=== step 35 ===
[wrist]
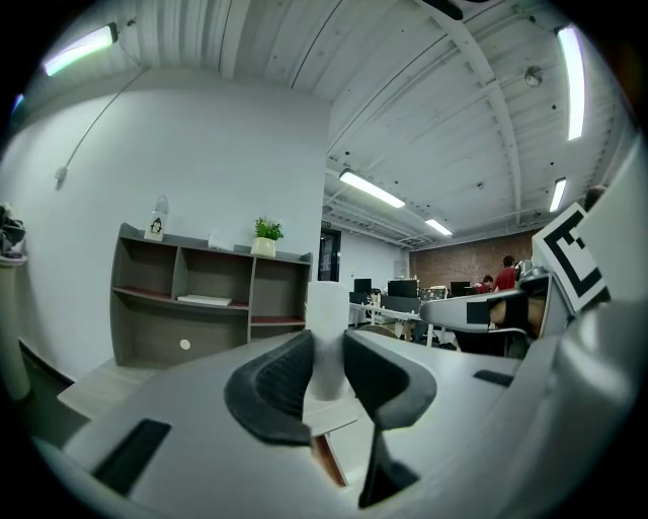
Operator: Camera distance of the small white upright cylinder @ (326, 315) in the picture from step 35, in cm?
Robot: About 11 cm
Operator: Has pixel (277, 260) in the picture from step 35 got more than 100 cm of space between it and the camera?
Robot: Nope
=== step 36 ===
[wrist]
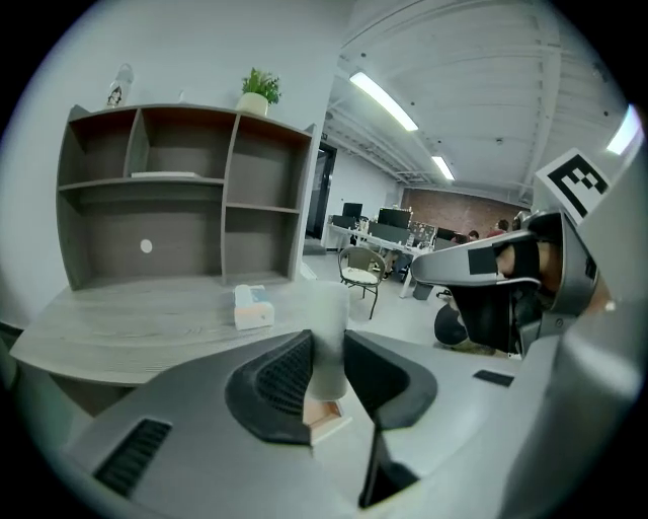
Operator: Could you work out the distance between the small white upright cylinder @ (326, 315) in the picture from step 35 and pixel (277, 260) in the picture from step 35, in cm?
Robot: About 56 cm
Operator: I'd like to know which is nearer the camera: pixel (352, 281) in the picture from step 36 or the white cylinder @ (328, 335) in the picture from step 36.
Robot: The white cylinder @ (328, 335) in the picture from step 36
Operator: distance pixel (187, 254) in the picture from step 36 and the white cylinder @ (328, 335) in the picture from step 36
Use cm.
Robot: About 61 cm
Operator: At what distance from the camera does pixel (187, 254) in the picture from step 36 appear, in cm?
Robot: About 45 cm
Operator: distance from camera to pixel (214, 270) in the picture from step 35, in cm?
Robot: About 60 cm
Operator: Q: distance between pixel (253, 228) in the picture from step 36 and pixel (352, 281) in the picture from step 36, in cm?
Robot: About 111 cm
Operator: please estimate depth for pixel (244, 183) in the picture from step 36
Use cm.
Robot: About 48 cm
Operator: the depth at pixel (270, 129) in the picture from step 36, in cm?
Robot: About 39 cm
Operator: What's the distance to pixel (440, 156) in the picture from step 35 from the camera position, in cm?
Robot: About 157 cm
